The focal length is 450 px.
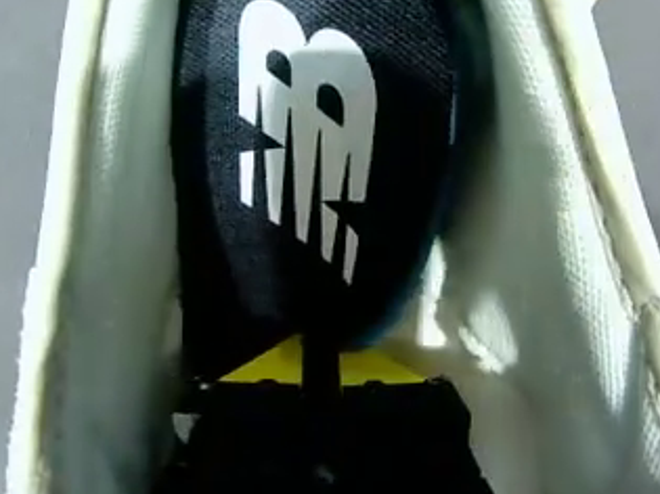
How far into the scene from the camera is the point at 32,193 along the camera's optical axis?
0.15 m

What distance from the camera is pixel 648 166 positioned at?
0.414 ft

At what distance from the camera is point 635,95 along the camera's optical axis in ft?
0.40

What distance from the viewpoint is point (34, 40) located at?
138 mm

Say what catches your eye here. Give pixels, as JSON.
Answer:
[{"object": "insole", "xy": [304, 114]}]

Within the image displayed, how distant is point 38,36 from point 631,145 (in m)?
0.23

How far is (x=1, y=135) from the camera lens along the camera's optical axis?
5.70 inches

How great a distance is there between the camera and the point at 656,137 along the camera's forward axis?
0.408 feet

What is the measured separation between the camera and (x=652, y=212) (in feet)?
0.42

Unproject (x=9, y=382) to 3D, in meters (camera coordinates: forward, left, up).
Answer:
(0.160, 0.147, -0.069)

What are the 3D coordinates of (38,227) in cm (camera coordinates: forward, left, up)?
(14.8, 11.5, 0.3)

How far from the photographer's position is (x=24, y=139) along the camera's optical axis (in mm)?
144
